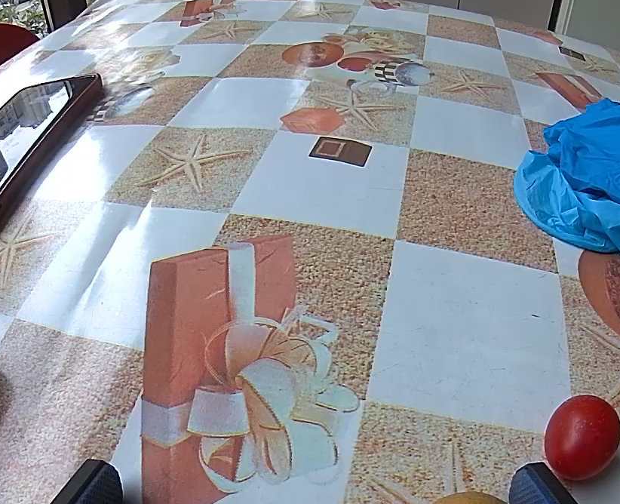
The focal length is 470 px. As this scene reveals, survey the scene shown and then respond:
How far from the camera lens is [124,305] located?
148 millimetres

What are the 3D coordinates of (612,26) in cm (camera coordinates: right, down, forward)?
(86.0, -70.3, 103.4)

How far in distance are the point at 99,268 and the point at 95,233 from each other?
2.2 centimetres

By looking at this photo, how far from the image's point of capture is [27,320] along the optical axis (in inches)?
5.69

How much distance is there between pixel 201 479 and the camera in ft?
0.35

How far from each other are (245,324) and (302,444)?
0.04 meters

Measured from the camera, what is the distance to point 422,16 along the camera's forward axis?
392mm

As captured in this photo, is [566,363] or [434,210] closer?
[566,363]

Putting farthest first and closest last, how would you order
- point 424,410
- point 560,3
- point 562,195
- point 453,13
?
point 560,3 > point 453,13 > point 562,195 > point 424,410

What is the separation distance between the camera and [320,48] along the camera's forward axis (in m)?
0.32

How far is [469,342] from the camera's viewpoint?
137mm

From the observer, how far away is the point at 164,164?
8.20 inches

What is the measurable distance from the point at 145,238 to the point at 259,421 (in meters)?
0.09

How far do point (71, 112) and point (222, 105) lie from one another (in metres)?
0.09

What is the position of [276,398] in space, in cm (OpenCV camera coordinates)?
(-0.9, 4.0, 12.3)

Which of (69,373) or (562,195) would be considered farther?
(562,195)

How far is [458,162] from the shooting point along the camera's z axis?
208 millimetres

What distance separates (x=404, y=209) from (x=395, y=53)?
184 millimetres

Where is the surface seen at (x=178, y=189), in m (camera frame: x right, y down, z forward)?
(-0.056, -0.028, 0.193)

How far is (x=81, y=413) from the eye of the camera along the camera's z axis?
119mm

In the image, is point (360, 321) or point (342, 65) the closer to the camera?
point (360, 321)

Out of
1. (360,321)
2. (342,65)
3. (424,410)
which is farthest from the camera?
(342,65)

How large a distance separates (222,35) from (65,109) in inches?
6.17
